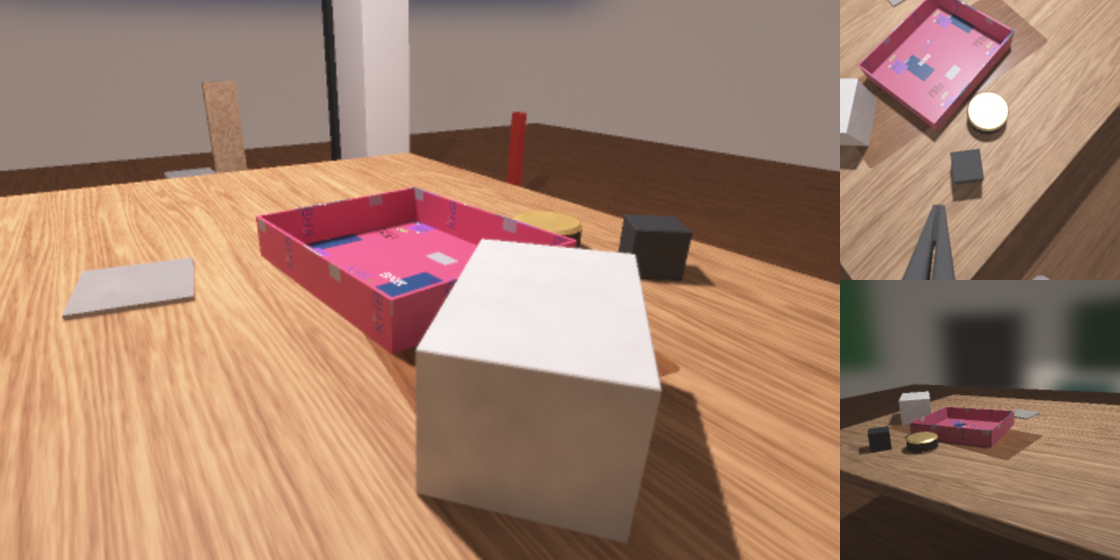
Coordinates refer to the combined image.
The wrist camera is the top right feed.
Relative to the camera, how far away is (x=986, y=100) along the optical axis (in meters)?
0.448

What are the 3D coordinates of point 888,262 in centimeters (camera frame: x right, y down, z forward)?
(-17.0, 22.5, 38.8)

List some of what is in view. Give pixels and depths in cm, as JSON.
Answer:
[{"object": "cube", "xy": [967, 166], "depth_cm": 38.9}, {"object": "tray", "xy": [937, 56], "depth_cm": 51.0}, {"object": "can", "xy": [988, 113], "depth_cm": 44.1}]

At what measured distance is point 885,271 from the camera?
38.4 cm

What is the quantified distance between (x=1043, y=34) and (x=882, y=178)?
0.498 metres

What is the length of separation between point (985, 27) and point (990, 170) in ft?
1.123

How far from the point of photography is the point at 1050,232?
39.58 inches

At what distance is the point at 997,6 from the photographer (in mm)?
561

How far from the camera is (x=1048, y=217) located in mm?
1022

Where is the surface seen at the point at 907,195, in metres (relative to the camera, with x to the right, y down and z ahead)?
(-0.146, 0.110, 0.422)

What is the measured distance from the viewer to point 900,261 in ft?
1.280

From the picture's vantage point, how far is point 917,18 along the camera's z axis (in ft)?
1.684

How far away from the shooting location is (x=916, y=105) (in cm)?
47.2
